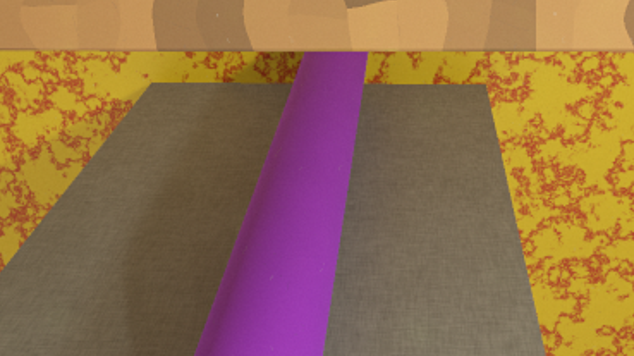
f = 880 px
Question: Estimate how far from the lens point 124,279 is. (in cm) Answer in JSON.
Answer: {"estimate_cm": 89.1}

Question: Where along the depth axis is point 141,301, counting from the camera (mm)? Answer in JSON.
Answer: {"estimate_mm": 854}

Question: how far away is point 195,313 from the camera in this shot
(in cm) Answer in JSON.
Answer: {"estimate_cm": 83.3}

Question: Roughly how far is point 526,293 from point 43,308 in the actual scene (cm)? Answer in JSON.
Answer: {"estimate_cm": 46.2}

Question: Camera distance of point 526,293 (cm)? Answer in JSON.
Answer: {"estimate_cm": 84.9}

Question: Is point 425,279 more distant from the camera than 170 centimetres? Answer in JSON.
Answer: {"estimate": false}

